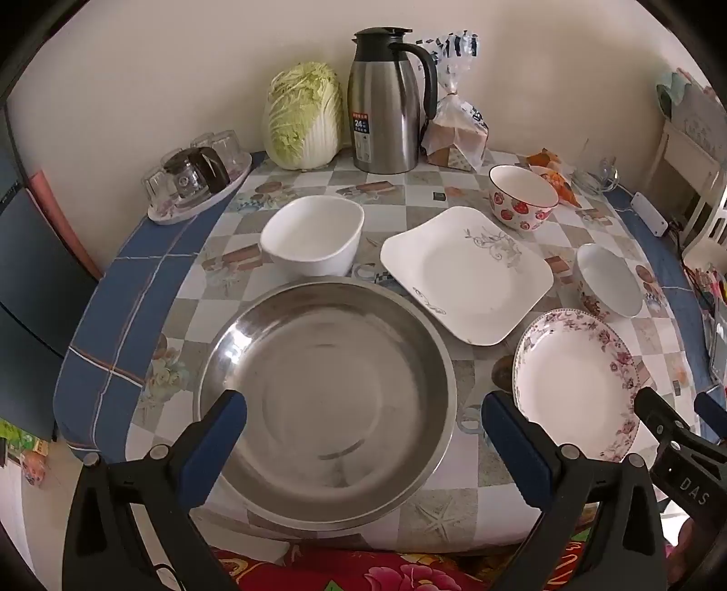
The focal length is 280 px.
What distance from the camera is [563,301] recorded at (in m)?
0.286

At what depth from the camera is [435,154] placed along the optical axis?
1.475 feet

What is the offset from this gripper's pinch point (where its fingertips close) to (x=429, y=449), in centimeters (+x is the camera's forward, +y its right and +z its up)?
(6.6, 5.3, -7.4)

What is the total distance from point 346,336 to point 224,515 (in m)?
0.223

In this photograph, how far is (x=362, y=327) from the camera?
11.37 inches

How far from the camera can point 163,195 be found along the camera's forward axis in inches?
18.42

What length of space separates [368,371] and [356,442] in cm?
6.9

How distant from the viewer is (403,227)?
37.2 centimetres

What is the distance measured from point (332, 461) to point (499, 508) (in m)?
0.156

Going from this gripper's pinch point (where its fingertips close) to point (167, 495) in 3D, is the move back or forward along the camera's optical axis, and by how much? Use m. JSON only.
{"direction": "back", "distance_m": 0.085}

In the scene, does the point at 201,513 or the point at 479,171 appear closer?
the point at 201,513

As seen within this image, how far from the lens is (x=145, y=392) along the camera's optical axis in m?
0.257

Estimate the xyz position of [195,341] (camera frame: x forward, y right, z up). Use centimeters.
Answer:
(29.3, -20.2, -3.5)

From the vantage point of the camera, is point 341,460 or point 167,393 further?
point 167,393

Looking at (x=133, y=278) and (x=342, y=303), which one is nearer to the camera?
(x=342, y=303)

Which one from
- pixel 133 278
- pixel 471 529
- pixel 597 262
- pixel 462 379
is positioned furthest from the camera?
pixel 133 278

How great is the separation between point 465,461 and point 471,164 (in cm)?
47.6

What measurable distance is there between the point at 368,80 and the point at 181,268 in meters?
0.421

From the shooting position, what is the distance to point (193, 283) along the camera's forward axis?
0.346 metres

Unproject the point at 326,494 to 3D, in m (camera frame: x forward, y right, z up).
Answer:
(0.198, -0.031, -0.154)

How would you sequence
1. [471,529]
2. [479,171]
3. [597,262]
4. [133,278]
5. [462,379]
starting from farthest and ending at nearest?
[479,171], [133,278], [597,262], [462,379], [471,529]

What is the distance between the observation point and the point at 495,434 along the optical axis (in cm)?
8.6

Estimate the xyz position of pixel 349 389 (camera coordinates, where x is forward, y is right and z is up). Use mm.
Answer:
(253, -12, -72)

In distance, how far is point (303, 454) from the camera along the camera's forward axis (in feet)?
0.723

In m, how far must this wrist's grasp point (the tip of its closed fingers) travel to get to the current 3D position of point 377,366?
0.135

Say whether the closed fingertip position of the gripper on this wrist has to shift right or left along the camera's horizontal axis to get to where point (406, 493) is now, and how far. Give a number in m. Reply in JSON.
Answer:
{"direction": "right", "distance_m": 0.033}

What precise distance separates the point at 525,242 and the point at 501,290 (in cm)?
11.8
